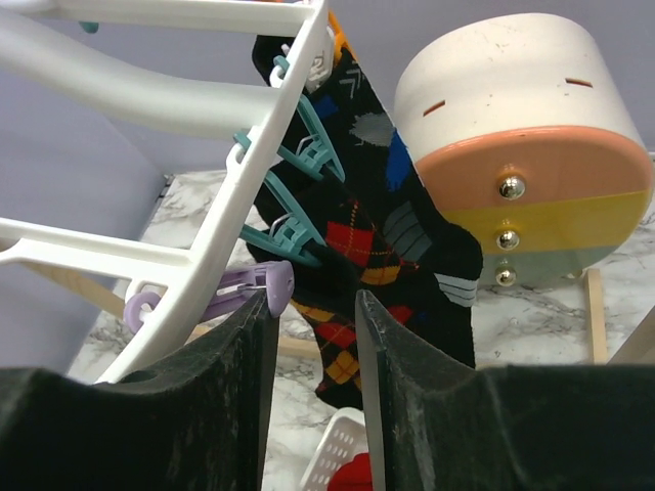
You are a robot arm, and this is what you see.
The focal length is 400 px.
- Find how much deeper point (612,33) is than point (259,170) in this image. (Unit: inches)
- 10.4 inches.
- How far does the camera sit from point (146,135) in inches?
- 30.8 inches.
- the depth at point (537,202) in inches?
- 13.5 inches.
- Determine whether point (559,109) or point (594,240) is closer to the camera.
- Point (559,109).
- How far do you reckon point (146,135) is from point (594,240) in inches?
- 30.1 inches.
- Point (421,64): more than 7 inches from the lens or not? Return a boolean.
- True
